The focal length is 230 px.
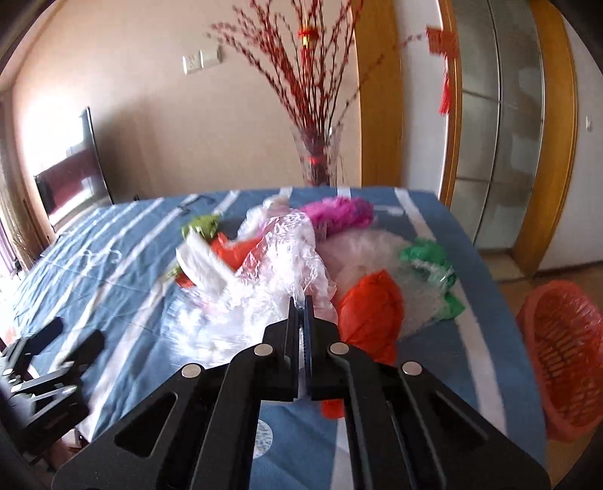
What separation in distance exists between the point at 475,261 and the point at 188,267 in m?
0.368

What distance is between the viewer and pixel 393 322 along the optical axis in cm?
17.0

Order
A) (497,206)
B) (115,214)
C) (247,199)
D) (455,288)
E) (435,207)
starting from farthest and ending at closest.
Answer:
(497,206) > (115,214) > (247,199) > (435,207) > (455,288)

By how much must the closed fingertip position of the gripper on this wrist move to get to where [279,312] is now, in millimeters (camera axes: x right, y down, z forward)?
(-14, 4, 9)

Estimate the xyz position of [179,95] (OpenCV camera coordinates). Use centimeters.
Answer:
(-51.2, -63.6, 73.6)

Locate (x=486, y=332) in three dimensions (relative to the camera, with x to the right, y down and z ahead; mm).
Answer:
(203, 95, 180)

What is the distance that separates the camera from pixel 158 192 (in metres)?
1.028

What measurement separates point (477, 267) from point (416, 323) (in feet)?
0.526

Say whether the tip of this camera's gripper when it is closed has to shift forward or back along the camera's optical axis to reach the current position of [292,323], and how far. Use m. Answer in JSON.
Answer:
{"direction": "back", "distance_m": 0.030}

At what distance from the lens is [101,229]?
0.489 metres

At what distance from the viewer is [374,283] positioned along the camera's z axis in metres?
0.187

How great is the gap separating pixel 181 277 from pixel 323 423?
0.249m

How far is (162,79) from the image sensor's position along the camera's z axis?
27.06 inches

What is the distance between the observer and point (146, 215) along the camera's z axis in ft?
1.694

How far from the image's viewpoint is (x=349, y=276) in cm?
22.7

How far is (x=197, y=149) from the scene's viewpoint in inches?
34.82

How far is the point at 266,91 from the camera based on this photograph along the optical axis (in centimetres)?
72.3

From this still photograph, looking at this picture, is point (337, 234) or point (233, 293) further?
point (337, 234)

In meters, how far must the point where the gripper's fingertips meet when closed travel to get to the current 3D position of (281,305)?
0.015

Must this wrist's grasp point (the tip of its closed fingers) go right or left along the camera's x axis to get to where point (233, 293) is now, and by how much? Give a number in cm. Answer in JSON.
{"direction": "left", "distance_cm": 5.3}

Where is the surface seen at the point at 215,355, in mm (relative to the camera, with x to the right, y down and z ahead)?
(-77, 99, 182)

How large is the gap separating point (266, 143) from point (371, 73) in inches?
19.01

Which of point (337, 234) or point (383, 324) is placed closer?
point (383, 324)

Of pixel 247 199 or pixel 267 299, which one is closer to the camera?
pixel 267 299

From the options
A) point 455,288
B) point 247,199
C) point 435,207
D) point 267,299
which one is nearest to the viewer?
point 267,299

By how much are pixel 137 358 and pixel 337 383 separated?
0.800 feet

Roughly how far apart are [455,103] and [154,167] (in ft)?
4.492
